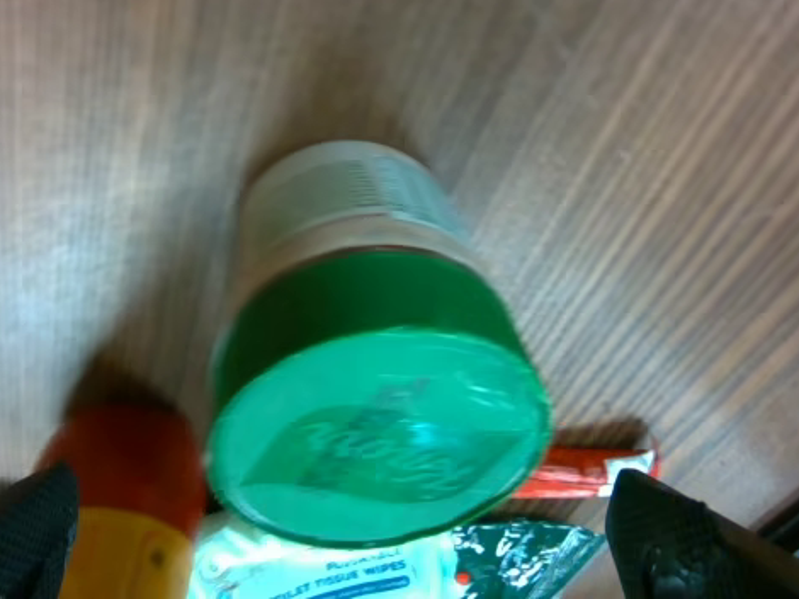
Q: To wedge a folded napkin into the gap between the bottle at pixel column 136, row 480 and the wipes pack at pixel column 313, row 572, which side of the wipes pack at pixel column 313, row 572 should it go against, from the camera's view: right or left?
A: left
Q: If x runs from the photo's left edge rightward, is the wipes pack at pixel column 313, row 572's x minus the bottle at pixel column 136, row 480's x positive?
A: yes
